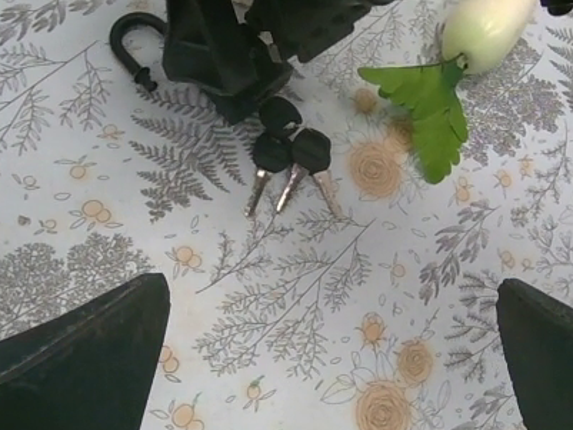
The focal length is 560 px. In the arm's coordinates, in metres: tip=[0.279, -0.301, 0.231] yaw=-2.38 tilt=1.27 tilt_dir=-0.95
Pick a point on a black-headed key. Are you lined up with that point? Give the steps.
Black-headed key: at (279, 116)
Spot straight below the gripper: (187, 366)
Error right in the image: about 0.039 m
Error up in the image: about 0.163 m
Image right, in the arm's axes = (cos(yaw), sin(yaw)) = (cos(-2.38), sin(-2.38)) = (-0.724, -0.690)
Image up, in the arm's axes = (-sin(yaw), cos(yaw)) = (0.690, -0.724)
Move = error right * image right + error up * image up = 0.039 * (-0.724, -0.690) + 0.163 * (0.690, -0.724) = (0.084, -0.145) m
Goal = tip + move = (0.279, -0.301) + (0.084, -0.145) = (0.363, -0.446) m
Distance to move = sqrt(0.084^2 + (-0.145)^2) = 0.168 m
Lined up (within 0.02 m)? 0.168 >= 0.02, so no
